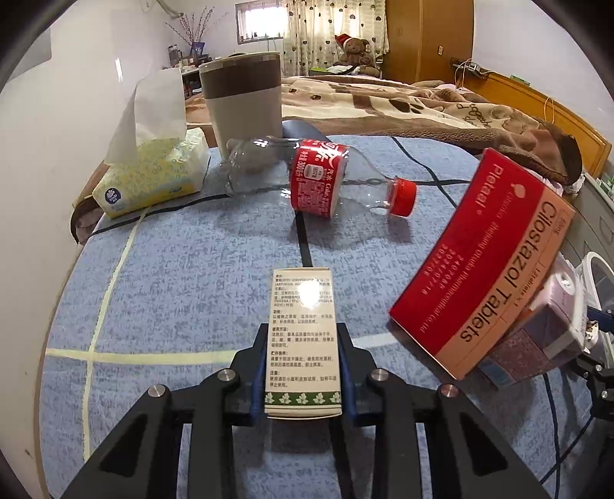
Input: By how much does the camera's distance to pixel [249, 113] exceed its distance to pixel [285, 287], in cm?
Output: 8.7 centimetres.
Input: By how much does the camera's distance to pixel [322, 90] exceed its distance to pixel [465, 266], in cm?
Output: 66.1 centimetres.
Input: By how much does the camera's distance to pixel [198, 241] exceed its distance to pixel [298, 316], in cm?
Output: 8.4 centimetres.
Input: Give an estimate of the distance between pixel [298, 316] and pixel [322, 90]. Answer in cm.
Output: 100.5 centimetres.
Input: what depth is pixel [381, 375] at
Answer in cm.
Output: 7.4 centimetres.
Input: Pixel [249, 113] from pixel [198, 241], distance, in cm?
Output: 13.4 centimetres.
